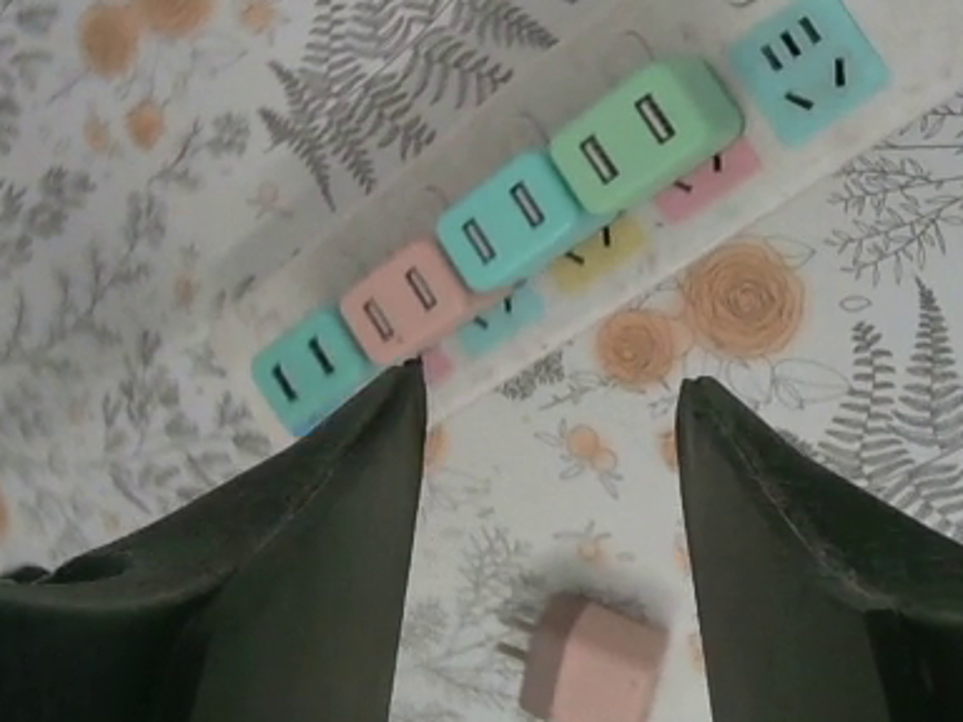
[request] A graduated filter darkens the photo progressively toward its top edge. Which of the bare teal outlet or the loose pink plug gets darkened more?
A: the loose pink plug
B: the bare teal outlet
[reply] B
[request] Is the bare teal outlet less or more of a hazard to an arm working on the left side of the view than to one on the right?
A: less
B: more
[reply] A
[request] If you index the photo as a matrix with rows counted from the top, does the loose pink plug sit in an earlier row than the bare teal outlet?
A: yes
B: no
[reply] B
[request] Someone meant to say 'the left one' of the bare teal outlet and the loose pink plug, as the camera sees them, but said 'the right one' by mistake. Which did they intend, the bare teal outlet or the loose pink plug?
A: the bare teal outlet
B: the loose pink plug
[reply] B
